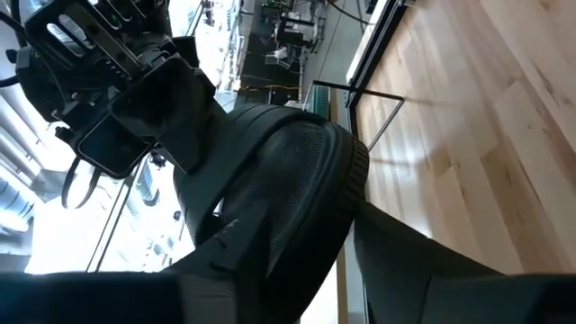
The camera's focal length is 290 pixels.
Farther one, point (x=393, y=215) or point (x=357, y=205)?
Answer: Point (x=393, y=215)
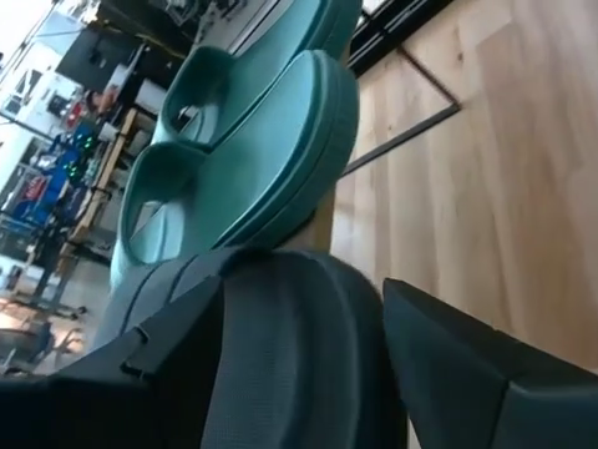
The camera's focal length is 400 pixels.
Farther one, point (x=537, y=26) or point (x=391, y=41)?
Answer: Point (x=391, y=41)
